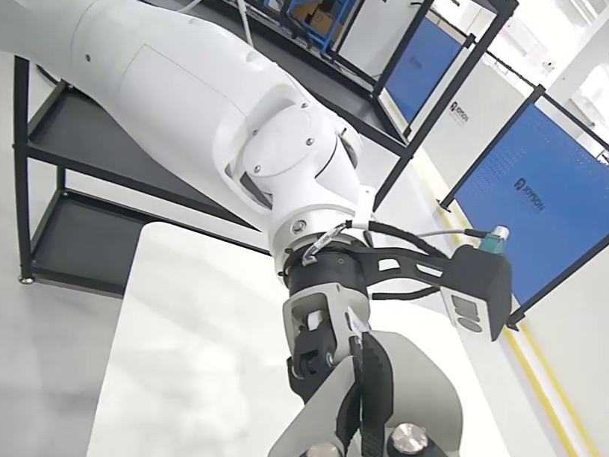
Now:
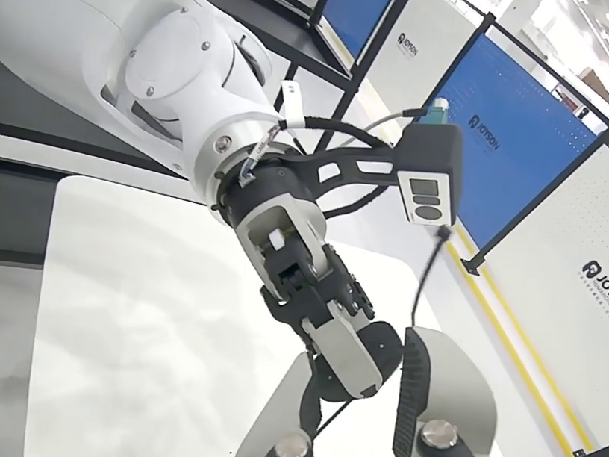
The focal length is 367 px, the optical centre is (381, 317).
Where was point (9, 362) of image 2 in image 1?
[68, 379]
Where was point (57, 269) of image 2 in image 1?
[136, 306]
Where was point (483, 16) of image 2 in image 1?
[533, 88]
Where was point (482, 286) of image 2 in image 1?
[522, 343]
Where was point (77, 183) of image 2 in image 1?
[162, 232]
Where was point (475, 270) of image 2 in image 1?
[514, 325]
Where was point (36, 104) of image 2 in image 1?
[127, 152]
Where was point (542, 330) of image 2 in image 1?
[583, 392]
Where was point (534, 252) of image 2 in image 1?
[577, 311]
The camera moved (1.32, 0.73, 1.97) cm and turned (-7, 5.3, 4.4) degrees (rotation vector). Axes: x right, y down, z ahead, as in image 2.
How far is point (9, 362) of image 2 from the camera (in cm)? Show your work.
In image 1: (68, 379)
Lens distortion: too large to triangulate
Depth ≈ 63.3 cm
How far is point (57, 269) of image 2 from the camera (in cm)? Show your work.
In image 1: (136, 306)
Lens distortion: too large to triangulate
Depth ≈ 32.0 cm
